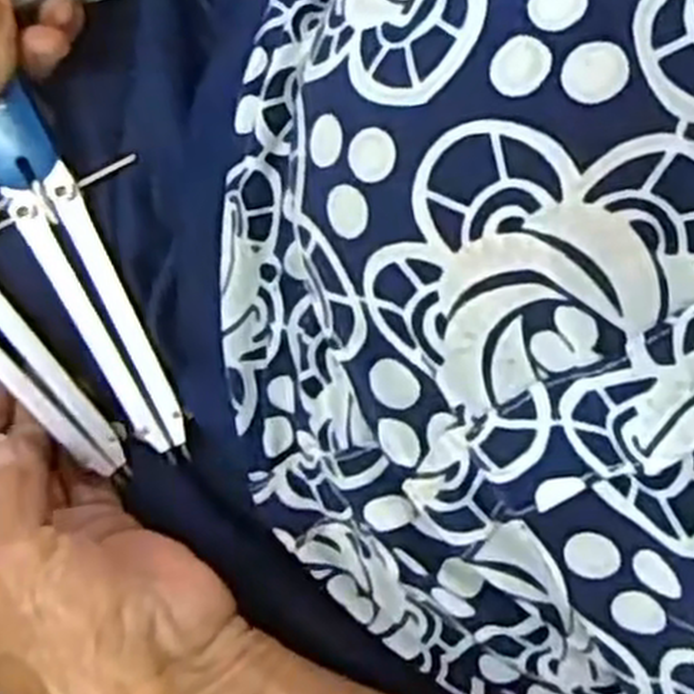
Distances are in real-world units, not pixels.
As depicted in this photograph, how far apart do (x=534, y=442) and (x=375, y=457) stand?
46 mm

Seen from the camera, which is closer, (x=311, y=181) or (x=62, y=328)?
(x=311, y=181)

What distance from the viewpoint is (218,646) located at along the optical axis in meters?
0.257

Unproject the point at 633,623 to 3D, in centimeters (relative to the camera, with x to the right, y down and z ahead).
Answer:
(6.0, 5.7, 21.9)

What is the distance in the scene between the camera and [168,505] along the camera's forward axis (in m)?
0.312

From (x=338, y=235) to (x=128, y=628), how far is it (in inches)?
4.45

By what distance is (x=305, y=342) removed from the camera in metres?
0.245

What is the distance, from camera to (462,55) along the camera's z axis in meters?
0.182

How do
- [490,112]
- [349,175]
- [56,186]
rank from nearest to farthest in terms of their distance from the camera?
[490,112]
[349,175]
[56,186]

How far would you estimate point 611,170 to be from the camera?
171 millimetres

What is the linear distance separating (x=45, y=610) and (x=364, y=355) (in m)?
0.102

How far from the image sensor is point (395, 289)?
201 millimetres

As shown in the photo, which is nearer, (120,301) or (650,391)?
(650,391)

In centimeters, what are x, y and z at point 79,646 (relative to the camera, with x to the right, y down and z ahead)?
(-6.5, 7.2, 24.5)

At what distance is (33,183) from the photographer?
29.7cm

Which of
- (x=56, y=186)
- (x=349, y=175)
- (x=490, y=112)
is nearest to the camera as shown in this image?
(x=490, y=112)

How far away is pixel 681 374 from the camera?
18.0 centimetres

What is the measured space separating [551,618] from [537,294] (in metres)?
0.095

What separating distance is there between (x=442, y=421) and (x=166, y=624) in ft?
0.289

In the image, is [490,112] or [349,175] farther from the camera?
[349,175]

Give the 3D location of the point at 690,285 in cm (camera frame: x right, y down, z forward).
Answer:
(6.0, -1.1, 17.6)

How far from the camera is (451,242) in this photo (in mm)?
189

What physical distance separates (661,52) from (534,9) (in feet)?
0.085
